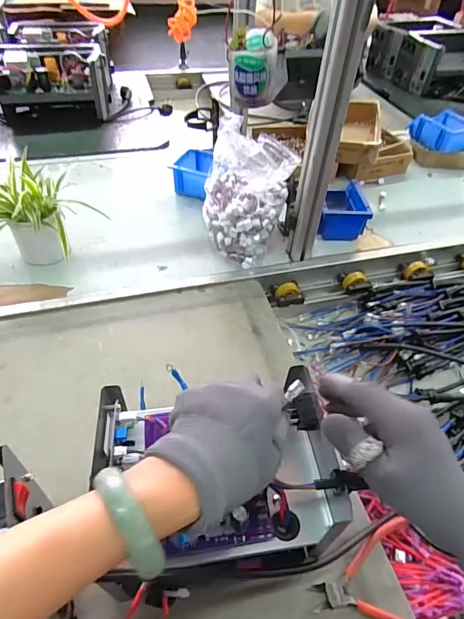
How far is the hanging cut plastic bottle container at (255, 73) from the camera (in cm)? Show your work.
Edges: (252, 28), (252, 108)
Physical size ≈ 10.2 cm
Size in the image = 108 - 28 = 80 px
Focal length ≈ 410 px
Depth = focal length · physical size / size in the image = 410 · 10.2 / 80 = 52.3 cm
